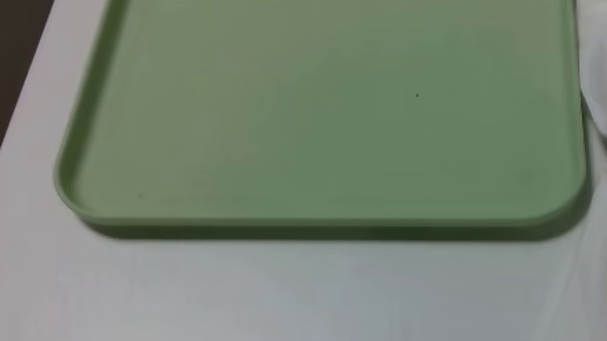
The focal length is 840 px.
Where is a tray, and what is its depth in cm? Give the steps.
Pixel: (313, 62)
Opposite edges: (89, 63), (575, 63)
Size in the image = 575 - 89 = 486 px
True size: about 26.5 cm
Distance = focal length * true size / size in the image = 840 * 26.5 / 486 = 45.8 cm
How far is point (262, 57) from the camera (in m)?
0.468
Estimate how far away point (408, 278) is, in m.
0.396
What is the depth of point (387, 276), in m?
0.397
